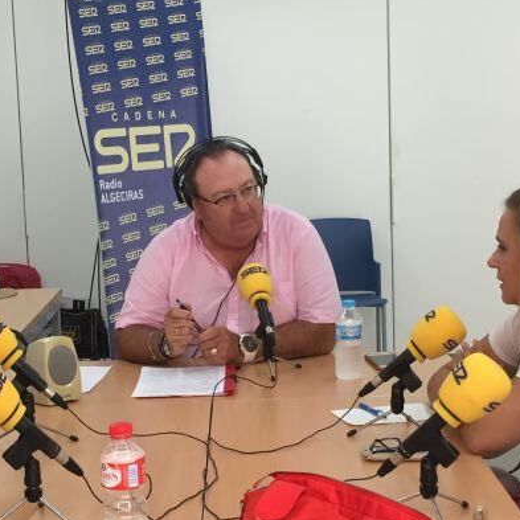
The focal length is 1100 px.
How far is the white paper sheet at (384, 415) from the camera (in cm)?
269.7
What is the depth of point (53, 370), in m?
2.984
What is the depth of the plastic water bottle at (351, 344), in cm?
317.6
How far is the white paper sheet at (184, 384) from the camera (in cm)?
313.9
